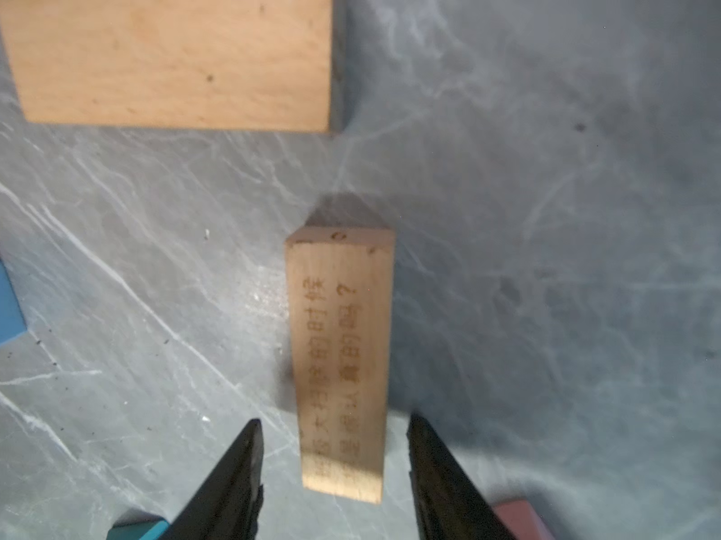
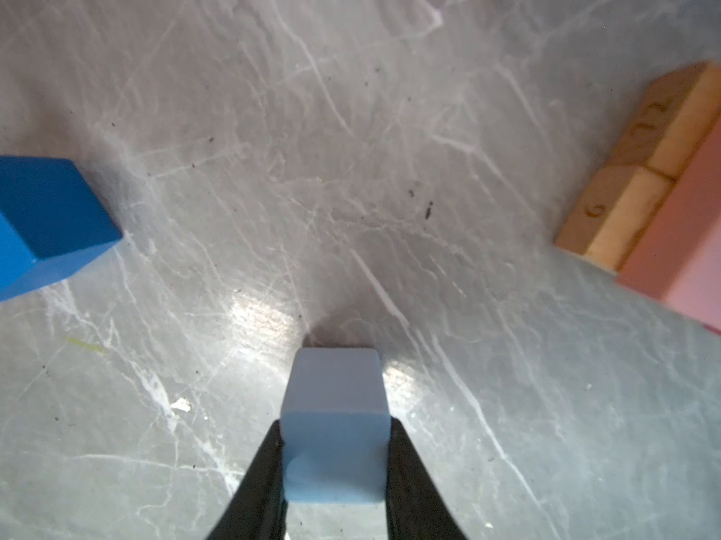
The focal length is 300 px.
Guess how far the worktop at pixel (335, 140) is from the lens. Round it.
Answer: Approximately 9 cm.
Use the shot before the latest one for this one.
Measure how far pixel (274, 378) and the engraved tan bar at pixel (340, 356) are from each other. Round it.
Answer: Approximately 4 cm.
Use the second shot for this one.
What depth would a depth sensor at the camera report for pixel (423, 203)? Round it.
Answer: Approximately 10 cm.
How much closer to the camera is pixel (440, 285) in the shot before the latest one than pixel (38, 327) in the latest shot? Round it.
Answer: 3 cm.
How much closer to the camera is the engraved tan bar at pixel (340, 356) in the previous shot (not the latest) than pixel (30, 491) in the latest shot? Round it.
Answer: 6 cm.
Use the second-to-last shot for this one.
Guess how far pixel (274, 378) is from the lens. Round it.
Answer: Approximately 10 cm.
